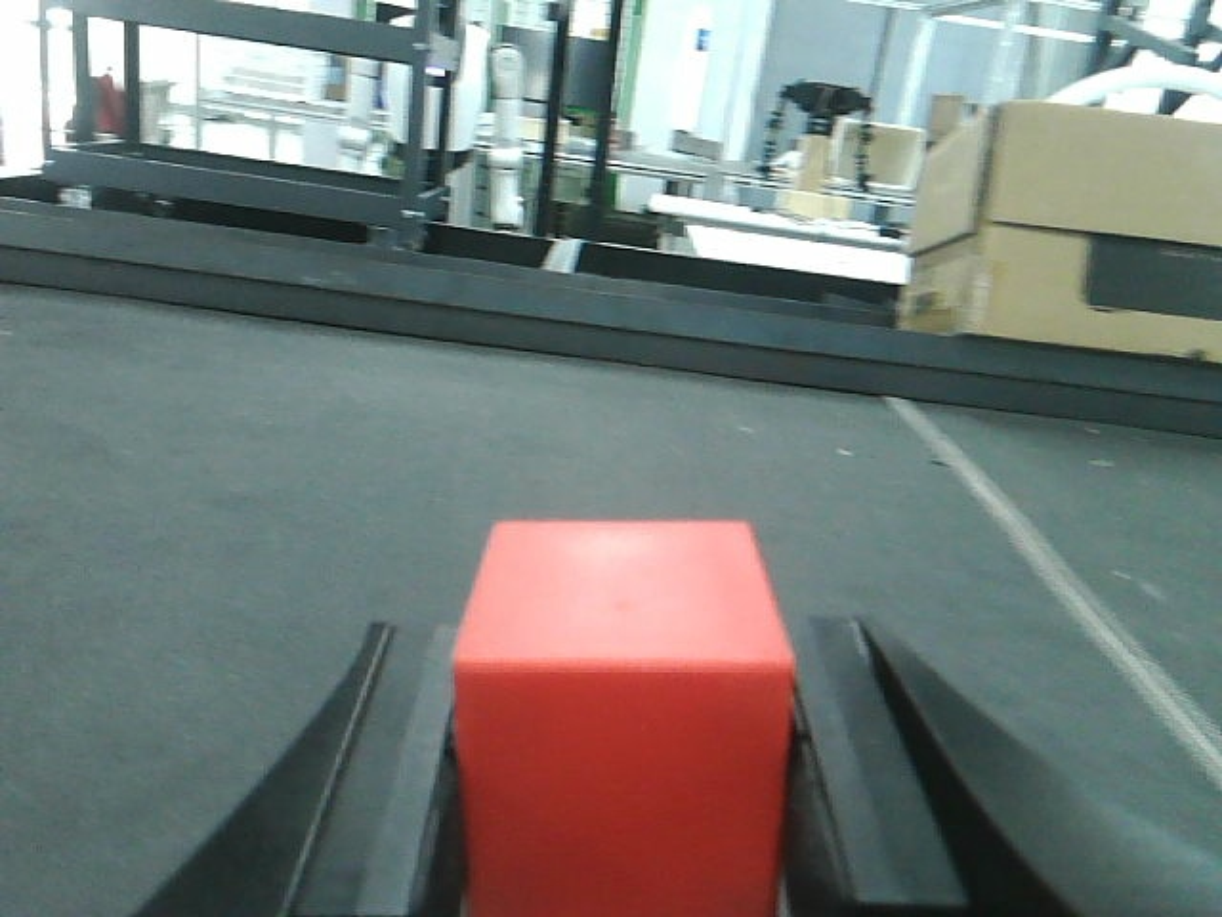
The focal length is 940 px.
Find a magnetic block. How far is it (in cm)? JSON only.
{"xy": [625, 709], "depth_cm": 9.3}
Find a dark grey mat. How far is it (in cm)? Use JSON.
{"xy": [289, 461], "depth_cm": 71.4}
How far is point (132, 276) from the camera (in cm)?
103.2
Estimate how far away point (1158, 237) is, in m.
1.010
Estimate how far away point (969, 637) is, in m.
0.601
